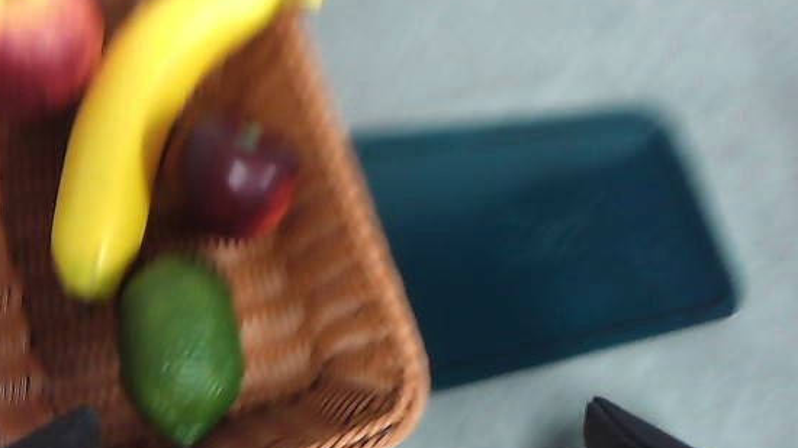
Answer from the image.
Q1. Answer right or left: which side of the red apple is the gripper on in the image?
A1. right

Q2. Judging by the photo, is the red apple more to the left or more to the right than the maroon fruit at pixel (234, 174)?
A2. left

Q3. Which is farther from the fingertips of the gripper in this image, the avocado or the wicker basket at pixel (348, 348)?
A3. the wicker basket

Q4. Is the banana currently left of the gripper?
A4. yes

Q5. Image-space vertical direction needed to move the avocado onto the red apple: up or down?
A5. up

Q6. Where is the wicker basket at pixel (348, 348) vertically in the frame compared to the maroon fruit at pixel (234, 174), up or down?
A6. down

